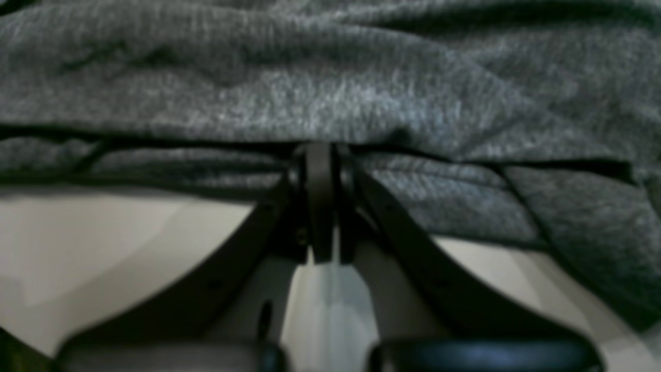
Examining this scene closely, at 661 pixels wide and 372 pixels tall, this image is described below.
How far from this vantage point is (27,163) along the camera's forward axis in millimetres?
116

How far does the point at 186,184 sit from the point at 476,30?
0.479 feet

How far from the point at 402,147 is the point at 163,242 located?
0.12 m

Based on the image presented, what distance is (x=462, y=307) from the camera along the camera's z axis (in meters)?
0.05

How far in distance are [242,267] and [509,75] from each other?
0.13 meters

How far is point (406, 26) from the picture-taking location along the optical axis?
124mm

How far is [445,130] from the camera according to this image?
11.7 cm

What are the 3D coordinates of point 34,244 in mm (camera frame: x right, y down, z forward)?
(-139, 27, 130)

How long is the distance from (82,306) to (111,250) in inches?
1.11

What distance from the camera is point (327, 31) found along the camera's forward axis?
110 millimetres

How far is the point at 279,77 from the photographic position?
4.55 inches

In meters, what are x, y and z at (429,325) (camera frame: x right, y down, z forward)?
(0.019, 0.027, 0.054)

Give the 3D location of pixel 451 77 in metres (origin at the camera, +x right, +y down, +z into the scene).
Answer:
(0.049, -0.045, 0.116)

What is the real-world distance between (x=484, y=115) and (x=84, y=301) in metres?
0.20

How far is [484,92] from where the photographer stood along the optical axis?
0.12 meters

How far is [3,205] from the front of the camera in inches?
5.13

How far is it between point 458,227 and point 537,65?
0.262 ft

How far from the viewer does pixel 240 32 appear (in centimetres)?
10.8
